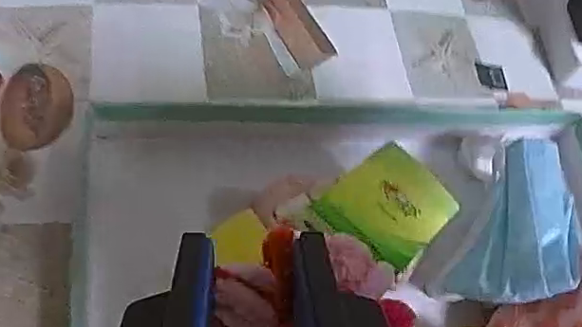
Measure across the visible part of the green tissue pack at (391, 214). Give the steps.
Physical span: about 4.9 cm
Opposite edges: (343, 172), (427, 246)
Span in pixels = sqrt((427 - 343)^2 + (246 - 172)^2) = 112 px
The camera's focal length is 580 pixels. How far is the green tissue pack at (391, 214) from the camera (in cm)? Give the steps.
Distance = focal length * physical span / span in pixels = 580 * 4.9 / 112 = 25.4 cm
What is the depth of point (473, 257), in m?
0.25
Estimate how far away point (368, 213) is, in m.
0.24
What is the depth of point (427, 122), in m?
0.31
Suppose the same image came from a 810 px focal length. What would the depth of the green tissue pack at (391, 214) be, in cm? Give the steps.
Distance = focal length * physical span / span in pixels = 810 * 4.9 / 112 = 35.4 cm
